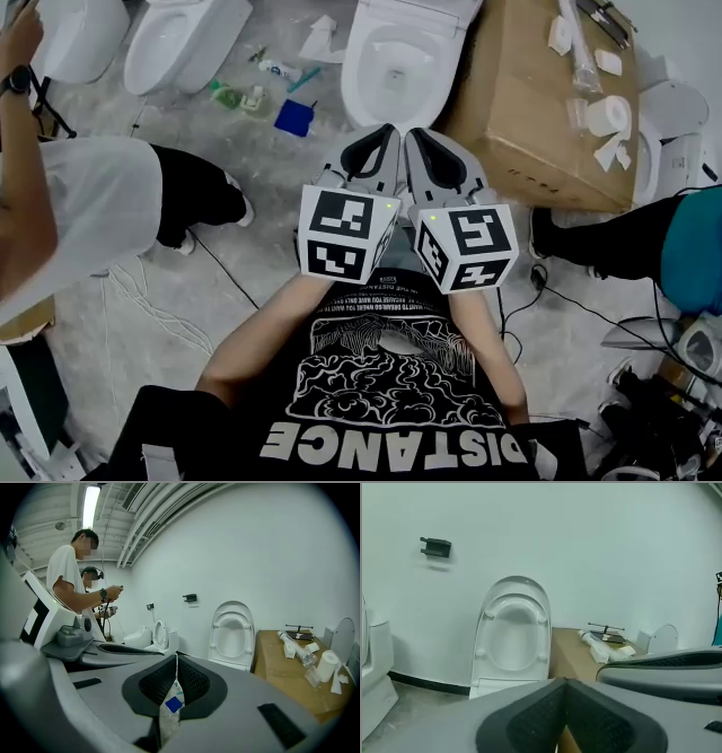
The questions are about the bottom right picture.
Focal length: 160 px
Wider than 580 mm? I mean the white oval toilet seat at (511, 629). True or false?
False

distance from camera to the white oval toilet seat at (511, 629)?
777 mm

